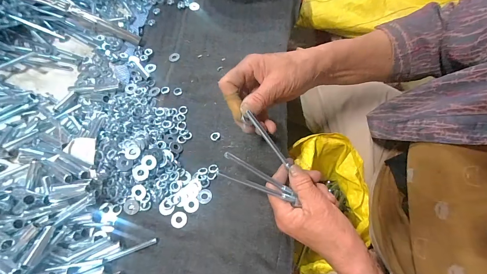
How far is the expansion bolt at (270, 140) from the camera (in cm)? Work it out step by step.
Opposite edges: (246, 111), (290, 166)
Physical size: about 8.2 cm
Size in the image = sqrt((290 - 246)^2 + (166 - 111)^2) = 70 px
Focal length: about 250 px
Depth = focal length * physical size / size in the image = 250 * 8.2 / 70 = 29.3 cm
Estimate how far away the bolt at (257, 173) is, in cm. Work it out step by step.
Opposite edges: (224, 153), (294, 194)
Physical size: about 8.8 cm
Size in the image = sqrt((294 - 224)^2 + (194 - 153)^2) = 81 px
Depth = focal length * physical size / size in the image = 250 * 8.8 / 81 = 27.2 cm
